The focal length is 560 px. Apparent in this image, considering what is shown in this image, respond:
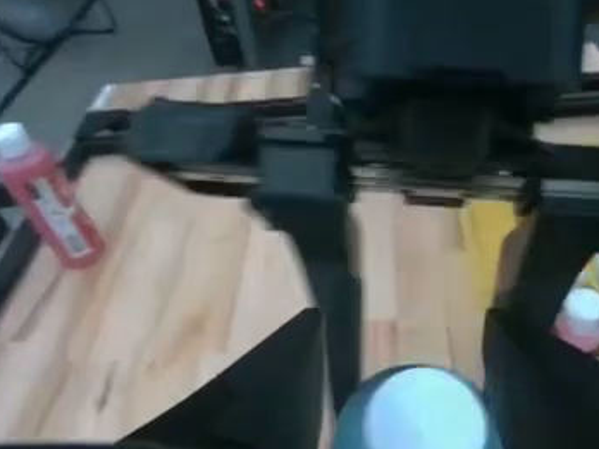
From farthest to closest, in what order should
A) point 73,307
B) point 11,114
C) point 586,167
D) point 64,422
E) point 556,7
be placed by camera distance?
point 11,114 → point 73,307 → point 64,422 → point 586,167 → point 556,7

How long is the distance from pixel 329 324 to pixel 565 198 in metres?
0.075

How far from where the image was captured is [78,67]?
3.021 m

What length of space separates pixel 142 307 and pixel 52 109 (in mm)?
2460

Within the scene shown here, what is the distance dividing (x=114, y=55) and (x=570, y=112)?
2.819 meters

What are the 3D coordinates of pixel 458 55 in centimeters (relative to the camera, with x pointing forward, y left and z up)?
(10.2, -3.0, 3.2)

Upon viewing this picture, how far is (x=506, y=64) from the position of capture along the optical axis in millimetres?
100

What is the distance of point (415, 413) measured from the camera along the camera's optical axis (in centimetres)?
12.3

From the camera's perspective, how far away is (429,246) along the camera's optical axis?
0.558m

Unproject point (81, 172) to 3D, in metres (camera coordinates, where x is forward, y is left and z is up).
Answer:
(0.762, 0.280, 0.067)

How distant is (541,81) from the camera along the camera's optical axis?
100 millimetres

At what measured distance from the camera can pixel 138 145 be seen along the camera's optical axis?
16.2cm

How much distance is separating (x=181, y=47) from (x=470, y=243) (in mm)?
2740

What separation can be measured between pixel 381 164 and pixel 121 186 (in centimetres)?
61.6

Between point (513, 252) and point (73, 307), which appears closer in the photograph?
point (513, 252)

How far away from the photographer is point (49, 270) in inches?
24.98

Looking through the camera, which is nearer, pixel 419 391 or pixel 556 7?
pixel 556 7

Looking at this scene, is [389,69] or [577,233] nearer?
[389,69]

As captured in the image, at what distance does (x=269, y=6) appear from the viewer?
2.577m

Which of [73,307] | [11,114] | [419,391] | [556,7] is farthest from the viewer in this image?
[11,114]

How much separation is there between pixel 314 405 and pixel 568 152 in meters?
0.117

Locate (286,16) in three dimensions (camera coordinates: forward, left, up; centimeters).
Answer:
(259.1, 5.1, 95.7)

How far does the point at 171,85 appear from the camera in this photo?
903 mm
